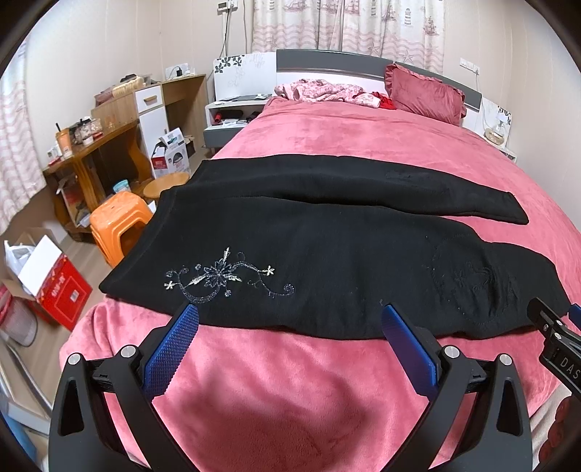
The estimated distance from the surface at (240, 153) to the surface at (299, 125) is 29.8 cm.
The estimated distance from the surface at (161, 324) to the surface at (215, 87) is 198.5 cm.
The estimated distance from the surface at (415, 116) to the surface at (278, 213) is 139.5 cm.
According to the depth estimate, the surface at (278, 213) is 31.6 cm from the camera.
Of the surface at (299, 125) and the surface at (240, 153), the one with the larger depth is the surface at (299, 125).
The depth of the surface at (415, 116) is 112.1 cm.
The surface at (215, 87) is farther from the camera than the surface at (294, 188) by 116.5 cm.
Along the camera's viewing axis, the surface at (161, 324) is 20.7 cm out.
